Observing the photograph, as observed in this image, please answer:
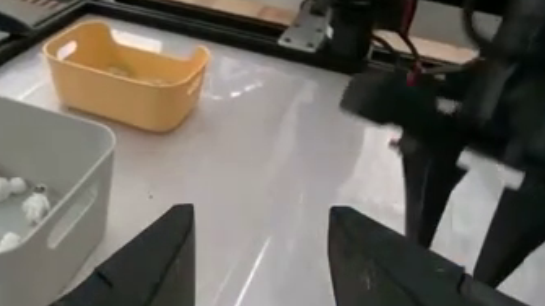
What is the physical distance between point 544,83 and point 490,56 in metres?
0.04

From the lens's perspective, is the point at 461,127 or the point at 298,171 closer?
the point at 461,127

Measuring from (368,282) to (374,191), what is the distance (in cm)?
40.7

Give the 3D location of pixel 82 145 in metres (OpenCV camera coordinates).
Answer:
(-0.140, -0.005, 0.374)

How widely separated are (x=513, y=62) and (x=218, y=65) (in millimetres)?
402

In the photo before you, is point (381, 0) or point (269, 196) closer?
point (269, 196)

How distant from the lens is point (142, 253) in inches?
3.15

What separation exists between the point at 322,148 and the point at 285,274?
0.17m

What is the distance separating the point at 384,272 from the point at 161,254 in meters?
0.03

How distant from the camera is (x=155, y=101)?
0.48 metres

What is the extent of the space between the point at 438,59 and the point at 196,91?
0.34 metres

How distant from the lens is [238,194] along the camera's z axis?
45.4cm

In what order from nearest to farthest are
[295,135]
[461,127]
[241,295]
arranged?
[461,127], [241,295], [295,135]

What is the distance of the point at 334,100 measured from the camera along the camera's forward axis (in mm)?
608

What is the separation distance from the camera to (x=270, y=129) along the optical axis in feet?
1.77

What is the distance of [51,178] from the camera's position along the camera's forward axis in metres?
0.40

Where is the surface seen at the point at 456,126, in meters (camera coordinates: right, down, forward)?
(0.100, -0.015, 0.301)

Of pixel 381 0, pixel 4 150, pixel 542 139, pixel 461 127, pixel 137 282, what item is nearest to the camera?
pixel 137 282

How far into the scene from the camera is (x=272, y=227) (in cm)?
42.9

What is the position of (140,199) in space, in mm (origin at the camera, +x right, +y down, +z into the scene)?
(-110, 38, 430)

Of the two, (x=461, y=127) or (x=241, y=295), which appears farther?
(x=241, y=295)

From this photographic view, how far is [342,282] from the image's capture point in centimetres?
9.9

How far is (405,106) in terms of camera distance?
0.29 meters
